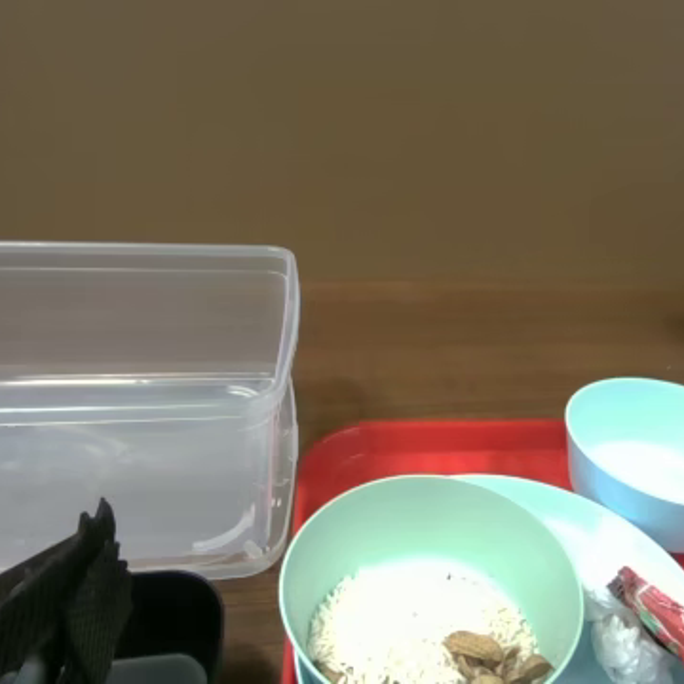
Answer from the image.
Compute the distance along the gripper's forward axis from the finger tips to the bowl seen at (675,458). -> 25.3 centimetres
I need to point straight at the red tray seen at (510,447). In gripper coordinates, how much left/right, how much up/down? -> right by 5.7 centimetres and down by 16.2 centimetres
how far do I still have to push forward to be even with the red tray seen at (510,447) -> 25.7 centimetres
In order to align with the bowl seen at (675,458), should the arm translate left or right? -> right
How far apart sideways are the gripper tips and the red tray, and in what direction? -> right by 5.7 centimetres
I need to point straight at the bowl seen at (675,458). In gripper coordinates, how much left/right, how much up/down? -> right by 16.4 centimetres and down by 16.8 centimetres
